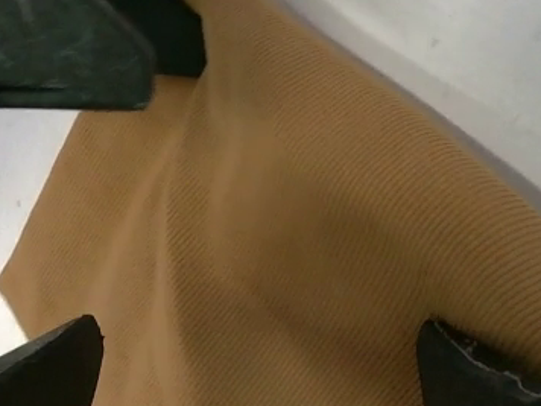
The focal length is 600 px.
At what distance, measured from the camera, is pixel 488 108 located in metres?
0.15

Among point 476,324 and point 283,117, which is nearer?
point 476,324

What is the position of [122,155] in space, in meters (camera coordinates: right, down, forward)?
(-0.055, -0.017, 0.226)

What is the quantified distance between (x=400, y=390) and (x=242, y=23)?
4.74 inches

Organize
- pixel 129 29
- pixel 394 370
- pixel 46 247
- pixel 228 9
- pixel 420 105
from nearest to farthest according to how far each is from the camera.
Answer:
pixel 129 29 < pixel 394 370 < pixel 420 105 < pixel 228 9 < pixel 46 247

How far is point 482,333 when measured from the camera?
0.13 m

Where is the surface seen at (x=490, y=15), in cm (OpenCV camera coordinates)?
(5.6, -4.7, 15.6)

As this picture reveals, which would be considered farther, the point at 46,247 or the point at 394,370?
the point at 46,247

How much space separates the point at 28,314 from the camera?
0.25 metres

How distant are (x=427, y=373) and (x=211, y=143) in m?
0.10

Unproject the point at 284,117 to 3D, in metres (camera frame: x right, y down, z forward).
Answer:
(0.004, -0.024, 0.172)

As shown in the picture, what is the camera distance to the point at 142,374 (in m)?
0.21

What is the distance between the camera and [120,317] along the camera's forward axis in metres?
0.22

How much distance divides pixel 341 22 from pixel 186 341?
0.361 ft

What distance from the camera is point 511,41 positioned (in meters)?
0.15

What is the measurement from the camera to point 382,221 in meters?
0.15

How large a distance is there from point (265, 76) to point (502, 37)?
6.6 cm

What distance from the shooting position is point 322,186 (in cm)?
16.1

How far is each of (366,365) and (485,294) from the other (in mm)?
40

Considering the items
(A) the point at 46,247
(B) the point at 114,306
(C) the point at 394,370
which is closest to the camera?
(C) the point at 394,370

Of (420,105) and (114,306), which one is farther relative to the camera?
(114,306)

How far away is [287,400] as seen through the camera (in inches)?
6.53

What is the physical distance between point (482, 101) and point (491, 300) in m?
0.06
